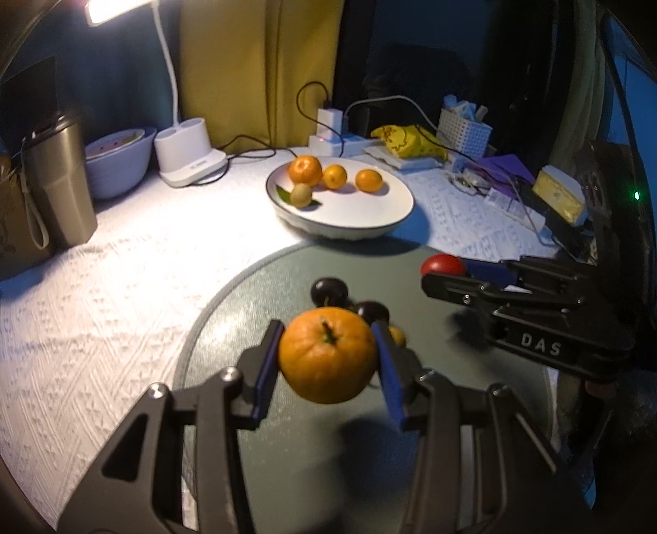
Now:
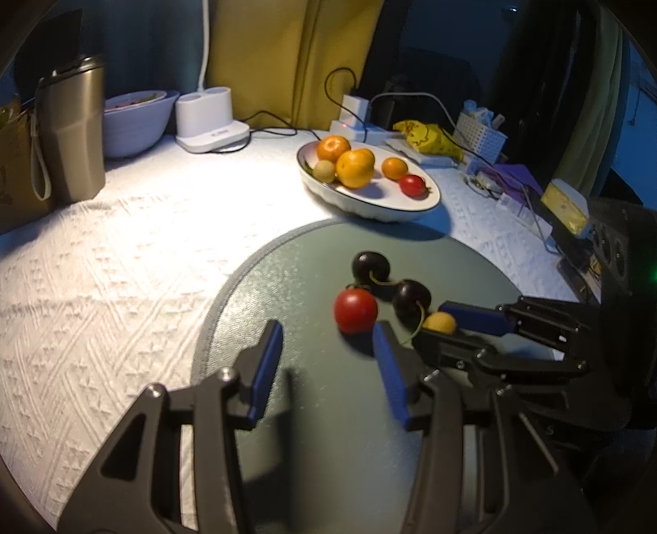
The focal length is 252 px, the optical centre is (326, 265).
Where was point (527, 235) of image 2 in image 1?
[519, 230]
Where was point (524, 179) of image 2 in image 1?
[514, 169]
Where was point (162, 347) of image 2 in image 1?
[149, 375]
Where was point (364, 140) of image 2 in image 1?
[341, 152]
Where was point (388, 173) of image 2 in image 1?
[362, 186]
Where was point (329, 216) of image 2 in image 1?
[298, 241]
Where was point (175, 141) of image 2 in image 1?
[159, 176]
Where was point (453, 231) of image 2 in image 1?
[432, 239]
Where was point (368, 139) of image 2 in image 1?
[345, 151]
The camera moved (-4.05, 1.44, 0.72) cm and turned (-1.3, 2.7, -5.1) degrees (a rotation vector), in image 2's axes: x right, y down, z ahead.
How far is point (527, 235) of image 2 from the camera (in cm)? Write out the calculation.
In image 1: (519, 230)
Lens distortion: too large to triangulate
Depth ≈ 32.9 cm
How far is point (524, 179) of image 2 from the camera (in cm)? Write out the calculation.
In image 1: (514, 169)
Lens distortion: too large to triangulate
Depth ≈ 43.5 cm
